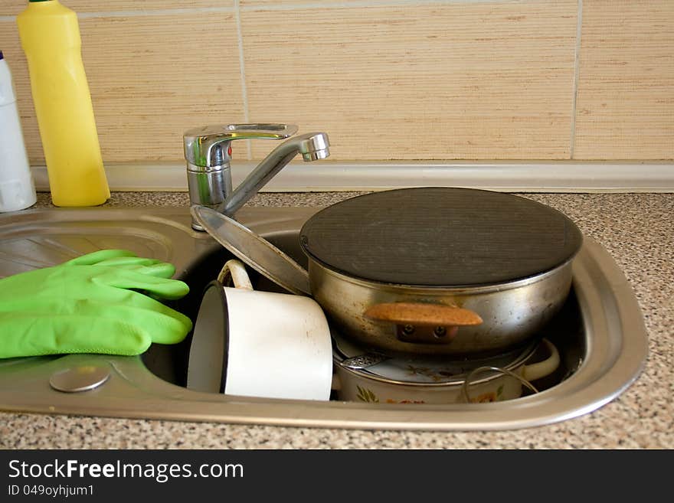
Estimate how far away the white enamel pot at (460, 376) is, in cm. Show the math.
Edge pixels: (333, 376), (556, 370)
True span ≈ 21.7 cm
Span in the image = √((556 − 333)² + (376 − 370)²) = 223 px
Focal length ≈ 760 px
Distance from the camera = focal length × true span ÷ span in the image = 760 × 21.7 ÷ 223 = 74.0 cm
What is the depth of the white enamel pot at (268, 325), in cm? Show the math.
Edge pixels: (190, 345), (332, 345)
True span ≈ 13.2 cm
Span in the image = 332 − 190 = 142 px
Distance from the camera = focal length × true span ÷ span in the image = 760 × 13.2 ÷ 142 = 70.6 cm
